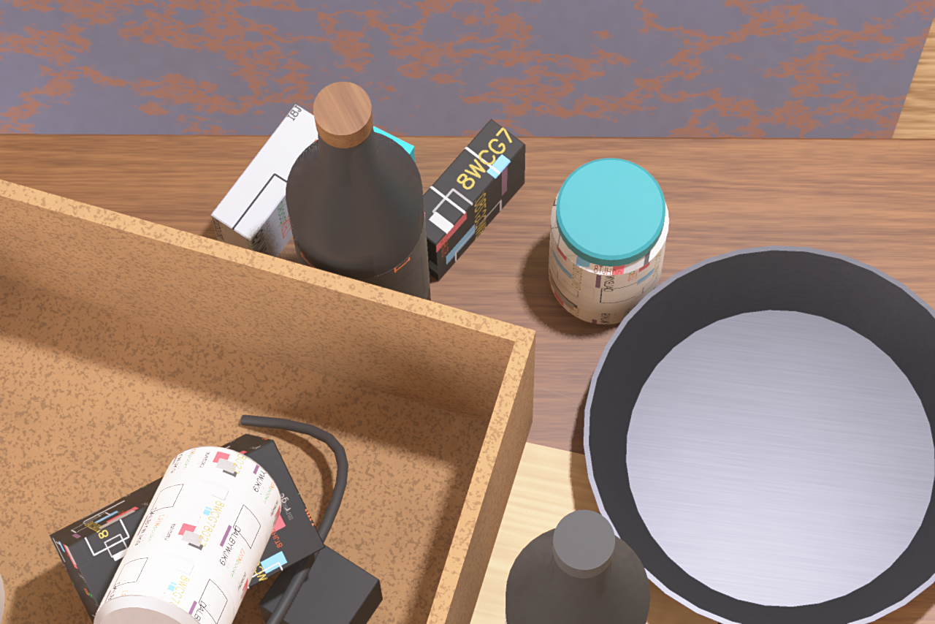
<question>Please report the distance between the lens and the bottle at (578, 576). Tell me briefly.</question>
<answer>1.31 metres from the camera.</answer>
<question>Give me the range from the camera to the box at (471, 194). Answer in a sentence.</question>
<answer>I'd say 1.62 metres.</answer>
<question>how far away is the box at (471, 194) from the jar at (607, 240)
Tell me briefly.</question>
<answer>Estimated: 0.11 metres.</answer>
